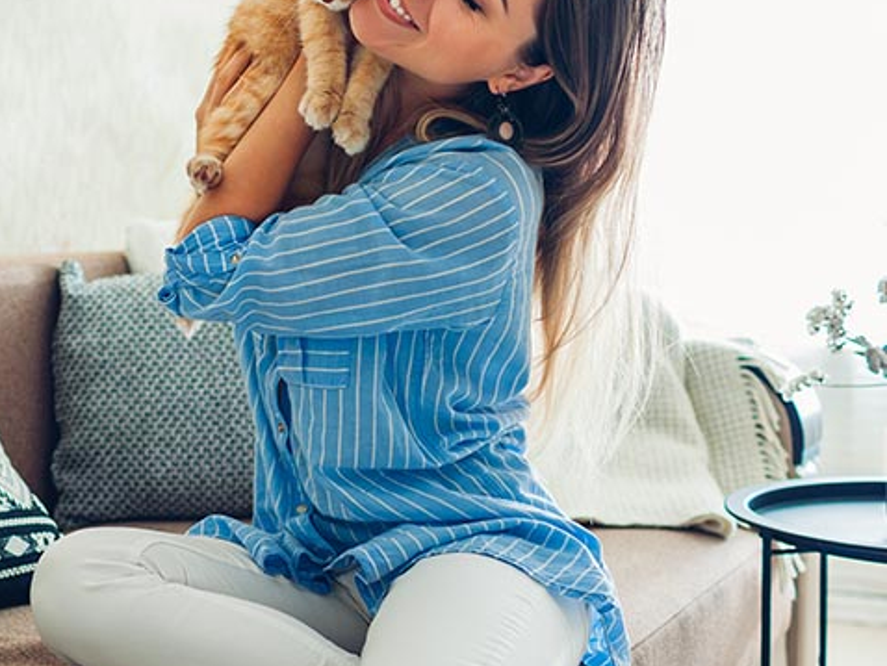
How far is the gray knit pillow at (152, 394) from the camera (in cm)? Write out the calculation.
Edge pixels: (152, 274), (152, 523)
Physical size ≈ 36.8 cm
Size in the image = 523 - 274 = 249 px
Focal length ≈ 1420 px
Depth = focal length × physical size / size in the image = 1420 × 36.8 / 249 = 209.9 cm
